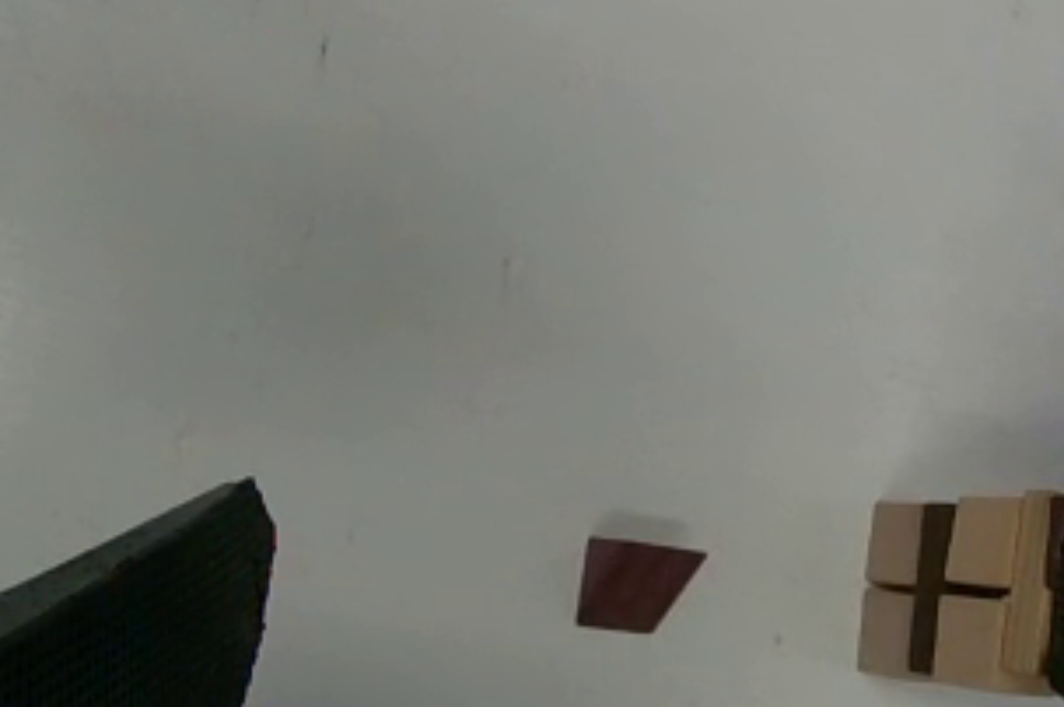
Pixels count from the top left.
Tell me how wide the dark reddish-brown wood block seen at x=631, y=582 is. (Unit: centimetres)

3.2

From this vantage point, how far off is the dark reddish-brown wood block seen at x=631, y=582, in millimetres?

446

